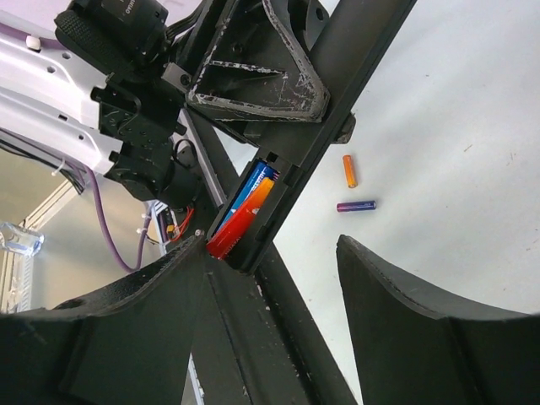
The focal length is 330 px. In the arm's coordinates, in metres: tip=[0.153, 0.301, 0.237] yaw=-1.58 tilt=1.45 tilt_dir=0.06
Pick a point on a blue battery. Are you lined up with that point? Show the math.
Blue battery: pixel (253, 181)
Spot straight below the gripper: (270, 241)
Gap right in the image ≈ -0.003 m
Gap up in the image ≈ 0.028 m
Image right, in the arm's axes = (cos(yaw), sin(yaw)) = (cos(-1.58), sin(-1.58)) = (-0.009, -1.000)
Image up, in the arm's axes = (-sin(yaw), cos(yaw)) = (1.000, -0.009)
Move = gap right × image right + gap up × image up = -0.003 × (-0.009, -1.000) + 0.028 × (1.000, -0.009) = (0.028, 0.003) m
Goal = tip + move = (0.153, 0.301) + (0.028, 0.003) = (0.181, 0.304) m
Length of the move = √(0.028² + 0.003²) = 0.028 m
Lined up (within 0.02 m)? 0.028 ≥ 0.02, so no
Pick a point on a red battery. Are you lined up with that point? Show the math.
Red battery: pixel (232, 234)
Spot straight below the gripper: (270, 241)
Gap right in the image ≈ -0.014 m
Gap up in the image ≈ 0.003 m
Image right, in the arm's axes = (cos(yaw), sin(yaw)) = (cos(-1.58), sin(-1.58)) = (-0.009, -1.000)
Image up, in the arm's axes = (-sin(yaw), cos(yaw)) = (1.000, -0.009)
Move = gap right × image right + gap up × image up = -0.014 × (-0.009, -1.000) + 0.003 × (1.000, -0.009) = (0.003, 0.014) m
Goal = tip + move = (0.153, 0.301) + (0.003, 0.014) = (0.156, 0.315) m
Length of the move = √(0.003² + 0.014²) = 0.014 m
Lined up (within 0.02 m)? 0.014 < 0.02, so yes
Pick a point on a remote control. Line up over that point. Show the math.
Remote control: pixel (371, 51)
Spot straight below the gripper: (270, 241)
Gap right in the image ≈ 0.063 m
Gap up in the image ≈ 0.062 m
Image right, in the arm's axes = (cos(yaw), sin(yaw)) = (cos(-1.58), sin(-1.58)) = (-0.009, -1.000)
Image up, in the arm's axes = (-sin(yaw), cos(yaw)) = (1.000, -0.009)
Move = gap right × image right + gap up × image up = 0.063 × (-0.009, -1.000) + 0.062 × (1.000, -0.009) = (0.061, -0.064) m
Goal = tip + move = (0.153, 0.301) + (0.061, -0.064) = (0.214, 0.237) m
Length of the move = √(0.061² + (-0.064)²) = 0.088 m
Already lined up (within 0.02 m)? 0.088 ≥ 0.02, so no
